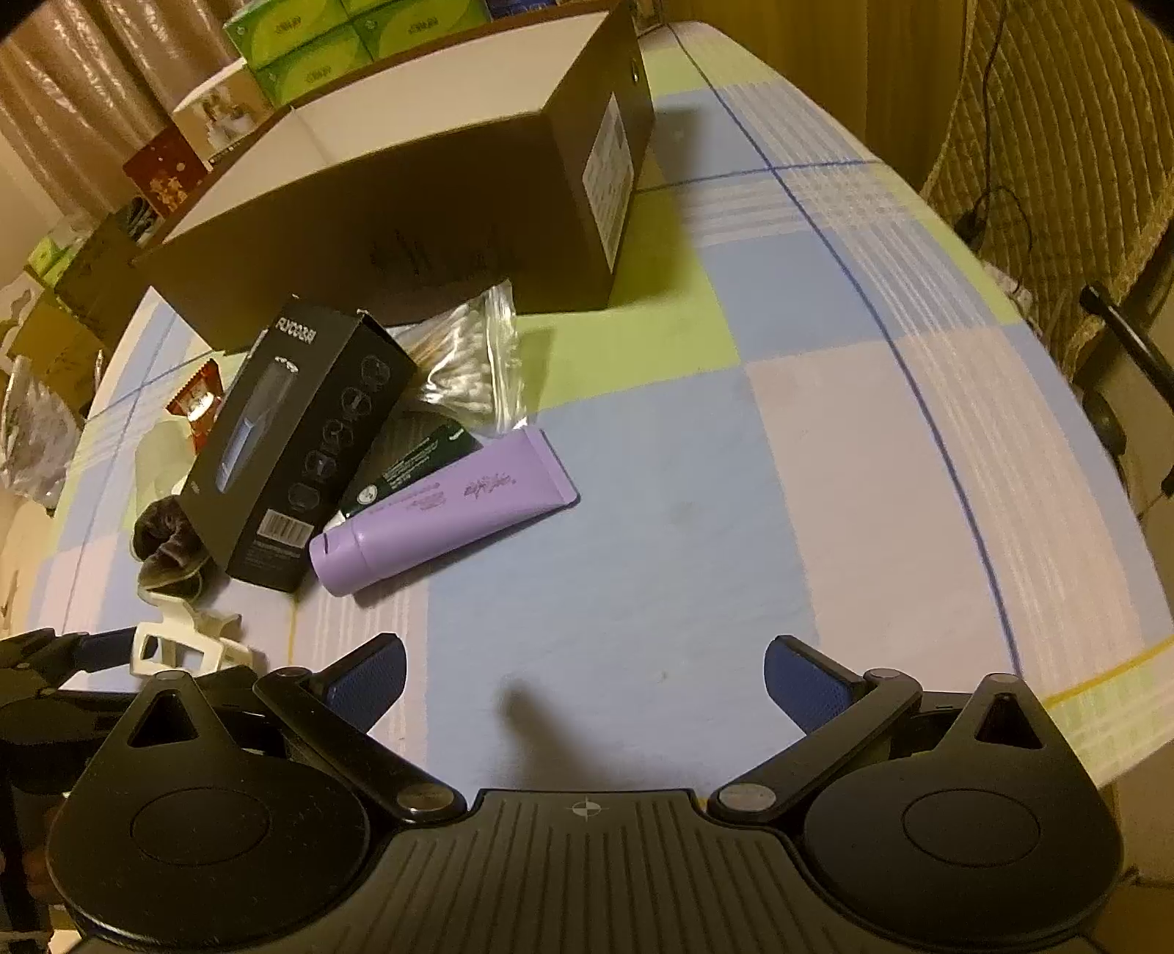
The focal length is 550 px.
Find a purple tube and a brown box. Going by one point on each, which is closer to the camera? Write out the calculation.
Purple tube: at (511, 481), depth ≈ 22.2 cm
Brown box: at (467, 164), depth ≈ 19.7 cm
Depths: 19.7 < 22.2
Closer to the camera: brown box
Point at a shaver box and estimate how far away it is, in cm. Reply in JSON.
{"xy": [315, 389], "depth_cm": 20.5}
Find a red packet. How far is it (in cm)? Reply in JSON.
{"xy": [197, 402], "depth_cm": 30.0}
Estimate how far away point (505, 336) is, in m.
0.244
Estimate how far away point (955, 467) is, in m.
0.185
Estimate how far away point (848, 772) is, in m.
0.063
